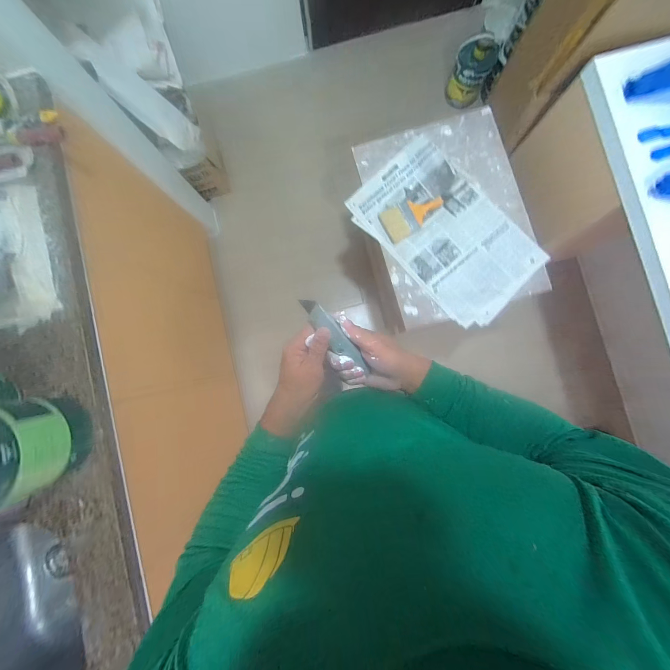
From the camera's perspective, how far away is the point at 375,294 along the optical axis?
1365mm

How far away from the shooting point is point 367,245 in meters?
1.292

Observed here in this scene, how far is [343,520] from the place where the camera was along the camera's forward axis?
0.246 m

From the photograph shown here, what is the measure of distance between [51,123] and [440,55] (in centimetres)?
155.2

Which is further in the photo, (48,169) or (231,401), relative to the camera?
(231,401)

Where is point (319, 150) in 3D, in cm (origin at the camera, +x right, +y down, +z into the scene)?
(-7.3, -87.3, 137.3)

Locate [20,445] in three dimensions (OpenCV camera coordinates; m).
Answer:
(-0.473, 0.166, 0.436)

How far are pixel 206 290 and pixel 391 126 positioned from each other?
1.163 meters

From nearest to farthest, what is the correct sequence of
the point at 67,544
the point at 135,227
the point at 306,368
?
the point at 306,368
the point at 67,544
the point at 135,227

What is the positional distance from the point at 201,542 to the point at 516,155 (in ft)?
4.473

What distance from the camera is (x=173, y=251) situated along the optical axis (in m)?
1.110

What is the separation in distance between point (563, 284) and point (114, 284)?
1.795 m

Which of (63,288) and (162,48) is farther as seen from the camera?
(162,48)

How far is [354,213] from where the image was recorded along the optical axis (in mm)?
886

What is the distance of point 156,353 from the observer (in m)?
1.082

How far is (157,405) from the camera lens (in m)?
1.077

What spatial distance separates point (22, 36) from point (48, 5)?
45.8cm

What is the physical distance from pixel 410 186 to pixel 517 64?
1.710ft

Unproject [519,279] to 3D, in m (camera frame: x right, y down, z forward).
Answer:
(0.531, -0.159, 0.836)

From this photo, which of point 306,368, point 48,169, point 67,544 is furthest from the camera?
point 48,169

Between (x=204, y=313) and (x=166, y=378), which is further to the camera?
(x=204, y=313)

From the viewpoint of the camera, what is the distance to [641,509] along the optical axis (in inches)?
7.18

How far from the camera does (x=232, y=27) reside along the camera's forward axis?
1260mm
